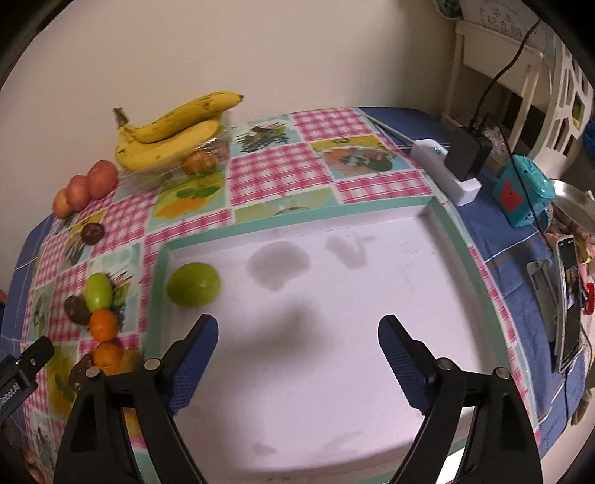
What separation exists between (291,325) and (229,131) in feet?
0.87

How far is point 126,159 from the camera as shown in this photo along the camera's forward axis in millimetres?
235

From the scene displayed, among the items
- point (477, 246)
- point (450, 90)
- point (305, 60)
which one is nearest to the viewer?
point (477, 246)

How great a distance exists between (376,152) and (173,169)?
291 millimetres

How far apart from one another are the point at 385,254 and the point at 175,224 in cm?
23.5

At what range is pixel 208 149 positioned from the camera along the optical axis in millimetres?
271

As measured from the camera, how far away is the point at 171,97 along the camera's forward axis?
0.30 metres

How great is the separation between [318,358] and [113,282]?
25.5cm

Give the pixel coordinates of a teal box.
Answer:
(523,196)

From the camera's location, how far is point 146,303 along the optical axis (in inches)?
7.91

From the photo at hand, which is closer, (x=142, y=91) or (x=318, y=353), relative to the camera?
(x=318, y=353)

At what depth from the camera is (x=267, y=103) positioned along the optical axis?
361mm

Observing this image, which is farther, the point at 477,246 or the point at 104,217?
the point at 104,217

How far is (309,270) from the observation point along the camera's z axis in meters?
0.20

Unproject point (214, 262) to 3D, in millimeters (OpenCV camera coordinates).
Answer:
(-81, 7, 214)

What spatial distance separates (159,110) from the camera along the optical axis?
1.016ft

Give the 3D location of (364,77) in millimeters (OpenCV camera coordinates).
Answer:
(138, -358, 341)

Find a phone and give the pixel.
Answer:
[567,302]

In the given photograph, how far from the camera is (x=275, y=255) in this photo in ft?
0.70

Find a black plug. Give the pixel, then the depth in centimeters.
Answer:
(456,171), 22.4 centimeters
